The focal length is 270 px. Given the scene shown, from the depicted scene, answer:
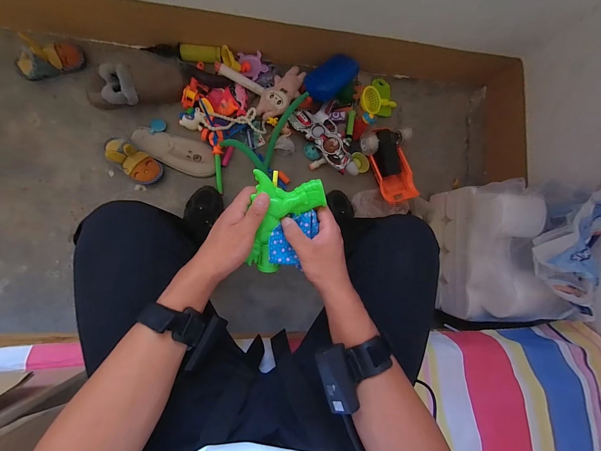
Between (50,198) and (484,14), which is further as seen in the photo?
(484,14)

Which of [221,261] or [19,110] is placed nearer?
[221,261]

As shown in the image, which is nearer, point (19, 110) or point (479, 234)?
point (479, 234)

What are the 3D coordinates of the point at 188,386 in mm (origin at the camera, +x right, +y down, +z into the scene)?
(-142, 203, 339)

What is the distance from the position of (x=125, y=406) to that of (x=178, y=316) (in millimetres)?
88

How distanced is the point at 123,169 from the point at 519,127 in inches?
47.26

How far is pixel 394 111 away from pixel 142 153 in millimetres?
813

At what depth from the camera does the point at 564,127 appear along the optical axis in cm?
70.9

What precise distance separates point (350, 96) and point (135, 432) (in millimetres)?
909

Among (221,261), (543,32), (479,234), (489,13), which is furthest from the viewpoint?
(489,13)

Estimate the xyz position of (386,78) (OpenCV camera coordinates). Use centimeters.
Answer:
(29.9, -51.3, 93.9)

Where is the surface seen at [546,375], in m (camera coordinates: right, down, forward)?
(0.553, 0.337, 0.606)

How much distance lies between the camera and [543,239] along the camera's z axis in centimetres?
56.1

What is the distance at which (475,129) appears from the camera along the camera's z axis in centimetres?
96.5

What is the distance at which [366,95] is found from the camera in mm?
846

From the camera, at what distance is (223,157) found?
825mm

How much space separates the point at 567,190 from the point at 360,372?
28.90 inches

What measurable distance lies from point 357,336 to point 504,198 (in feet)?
1.841

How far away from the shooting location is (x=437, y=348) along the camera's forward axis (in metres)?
0.592

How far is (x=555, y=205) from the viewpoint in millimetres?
683

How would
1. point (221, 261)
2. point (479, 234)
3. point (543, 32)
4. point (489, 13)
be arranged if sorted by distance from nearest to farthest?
point (221, 261)
point (479, 234)
point (543, 32)
point (489, 13)

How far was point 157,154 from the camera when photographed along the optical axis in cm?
80.4

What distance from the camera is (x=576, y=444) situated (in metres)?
0.560
